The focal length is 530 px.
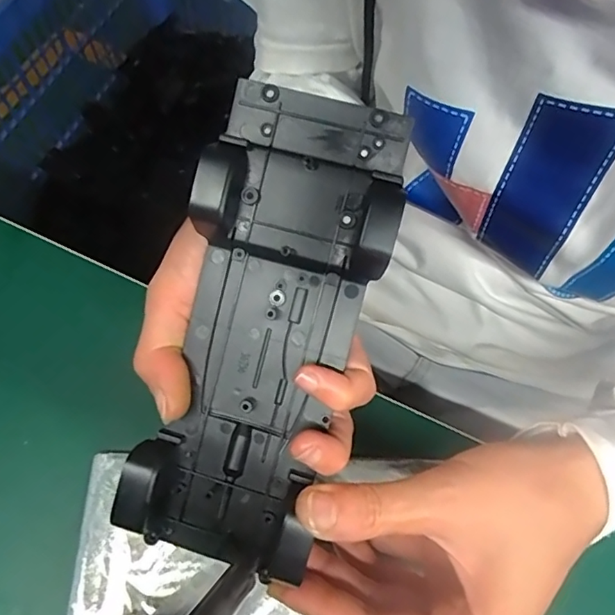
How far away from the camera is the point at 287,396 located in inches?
8.56

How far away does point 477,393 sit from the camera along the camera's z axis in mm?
435

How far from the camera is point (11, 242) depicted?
1.665 feet

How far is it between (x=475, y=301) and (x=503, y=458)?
202mm

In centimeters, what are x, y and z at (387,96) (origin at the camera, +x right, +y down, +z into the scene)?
(4.8, -12.6, 31.3)

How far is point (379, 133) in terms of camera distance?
8.06 inches

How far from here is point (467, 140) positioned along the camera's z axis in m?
0.267

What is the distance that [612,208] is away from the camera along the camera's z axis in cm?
25.4

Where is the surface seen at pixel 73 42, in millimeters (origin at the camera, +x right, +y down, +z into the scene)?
(-463, -524, 1040)

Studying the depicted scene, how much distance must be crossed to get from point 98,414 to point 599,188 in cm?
61.2

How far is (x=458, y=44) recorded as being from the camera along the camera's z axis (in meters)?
0.239

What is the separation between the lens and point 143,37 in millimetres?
1197

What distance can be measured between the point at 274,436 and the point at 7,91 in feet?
3.301

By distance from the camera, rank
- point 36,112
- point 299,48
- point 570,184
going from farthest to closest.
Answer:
point 36,112 > point 299,48 > point 570,184

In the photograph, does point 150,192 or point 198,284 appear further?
point 150,192

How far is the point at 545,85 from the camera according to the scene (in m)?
0.234

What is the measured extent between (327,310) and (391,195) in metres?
0.053

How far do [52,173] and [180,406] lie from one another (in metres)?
1.048

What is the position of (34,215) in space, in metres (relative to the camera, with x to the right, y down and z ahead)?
(-0.540, -0.182, 1.039)

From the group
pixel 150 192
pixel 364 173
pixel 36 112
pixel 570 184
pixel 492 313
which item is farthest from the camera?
pixel 150 192

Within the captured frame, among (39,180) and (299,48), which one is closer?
(299,48)

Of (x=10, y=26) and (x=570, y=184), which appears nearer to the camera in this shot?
(x=570, y=184)

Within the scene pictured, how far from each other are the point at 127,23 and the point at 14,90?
1.066 feet
